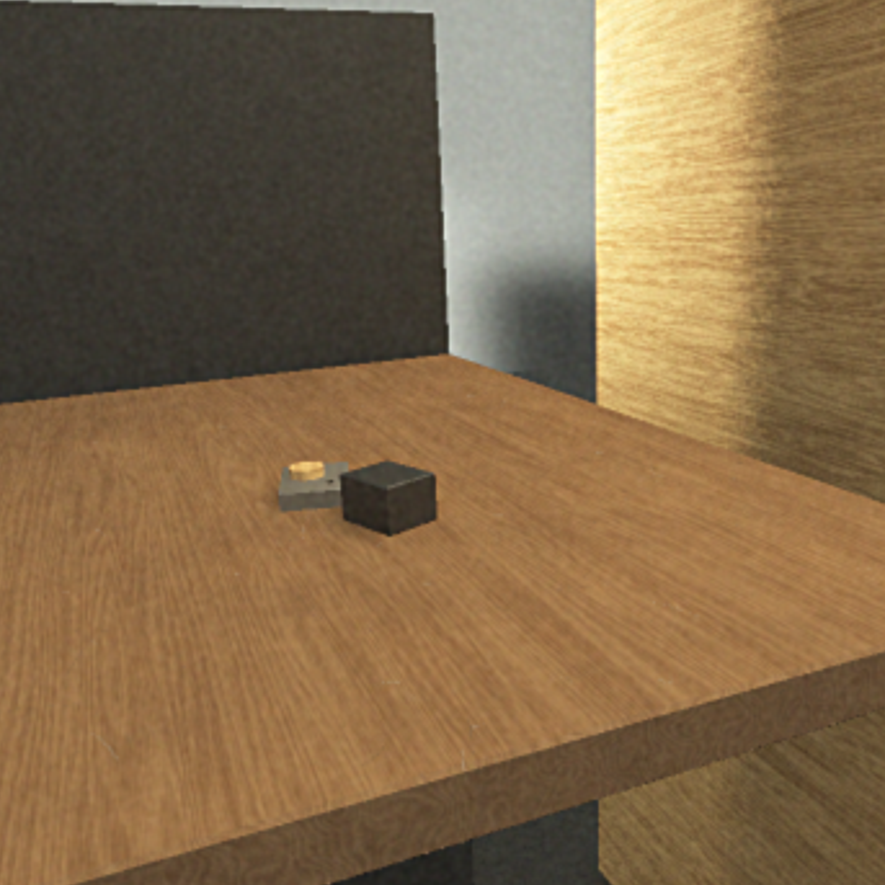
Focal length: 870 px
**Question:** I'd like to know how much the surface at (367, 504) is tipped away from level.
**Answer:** ~90°

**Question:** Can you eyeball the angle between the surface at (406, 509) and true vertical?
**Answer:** ~0°

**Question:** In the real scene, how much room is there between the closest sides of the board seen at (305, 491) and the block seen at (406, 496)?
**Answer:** ~1.8cm

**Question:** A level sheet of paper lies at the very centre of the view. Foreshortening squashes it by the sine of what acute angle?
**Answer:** ~15°

